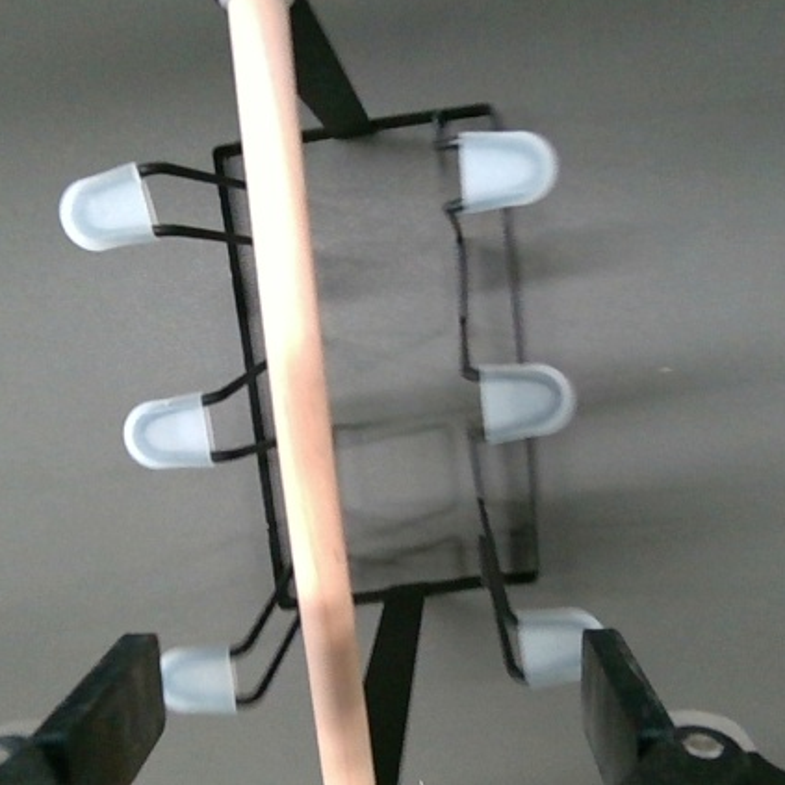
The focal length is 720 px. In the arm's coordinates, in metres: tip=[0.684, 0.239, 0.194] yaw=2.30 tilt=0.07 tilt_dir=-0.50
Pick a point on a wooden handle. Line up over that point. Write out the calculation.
Wooden handle: at (258, 10)
Spot straight below the gripper: (425, 488)
Offset right in the picture ≈ -0.023 m
Offset up in the picture ≈ 0.152 m
Picture right, in the arm's axes = (cos(yaw), sin(yaw)) = (cos(2.30), sin(2.30)) = (-0.666, 0.746)
Picture up, in the arm's axes = (-sin(yaw), cos(yaw)) = (-0.746, -0.666)
Move = offset right × picture right + offset up × picture up = -0.023 × (-0.666, 0.746) + 0.152 × (-0.746, -0.666) = (-0.098, -0.118) m
Target = tip + move = (0.684, 0.239) + (-0.098, -0.118) = (0.586, 0.121) m
Distance to move = √((-0.098)² + (-0.118)²) = 0.153 m
Lined up already (within 0.02 m)? 0.153 ≥ 0.02, so no
